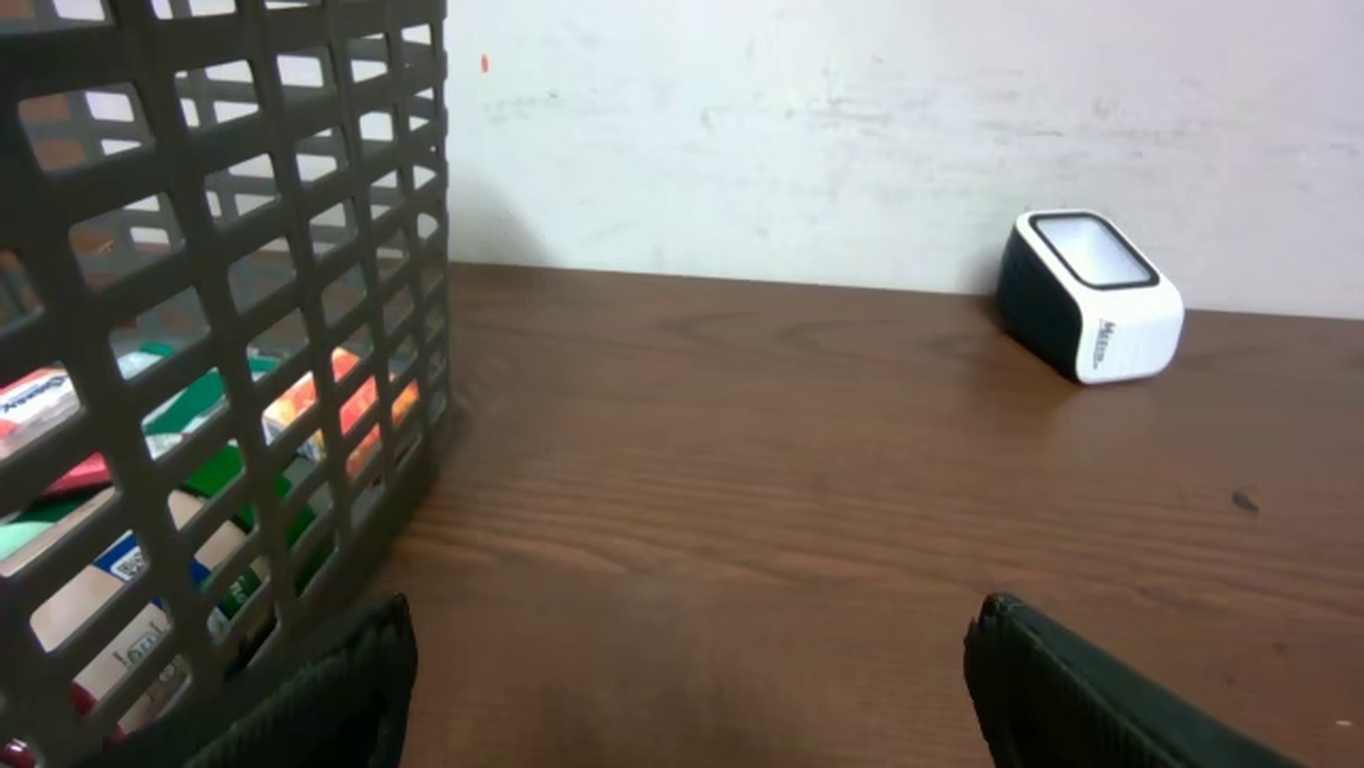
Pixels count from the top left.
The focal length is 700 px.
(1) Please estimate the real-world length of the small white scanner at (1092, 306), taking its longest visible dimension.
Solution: About 14.2cm.
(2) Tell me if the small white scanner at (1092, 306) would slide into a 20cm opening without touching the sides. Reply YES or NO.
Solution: YES.
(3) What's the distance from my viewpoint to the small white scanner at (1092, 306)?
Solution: I'd estimate 45.7cm.
